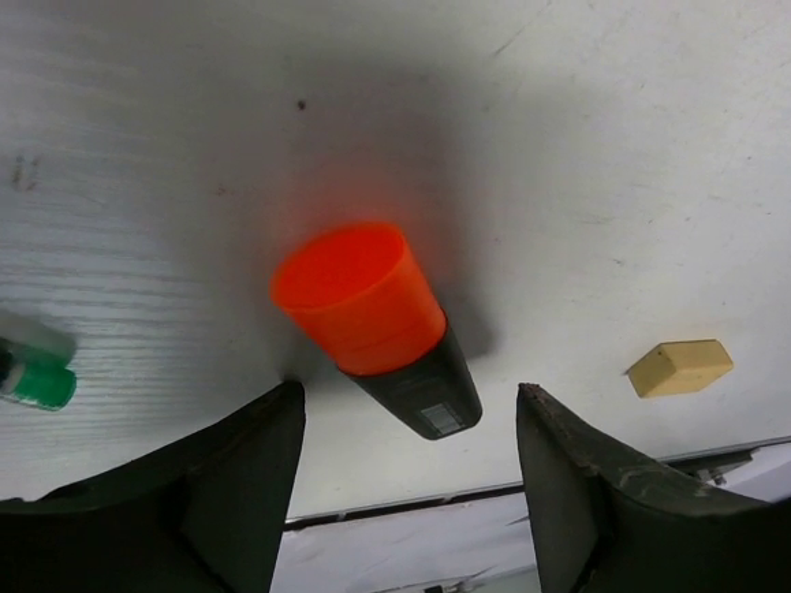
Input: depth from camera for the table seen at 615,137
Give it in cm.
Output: about 10.0 cm
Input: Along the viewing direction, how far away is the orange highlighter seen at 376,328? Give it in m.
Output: about 0.103 m
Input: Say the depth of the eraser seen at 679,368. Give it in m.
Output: about 0.193 m
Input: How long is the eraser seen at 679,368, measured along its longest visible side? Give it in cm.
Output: about 4.0 cm
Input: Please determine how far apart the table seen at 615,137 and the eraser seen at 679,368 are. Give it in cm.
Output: about 12.0 cm
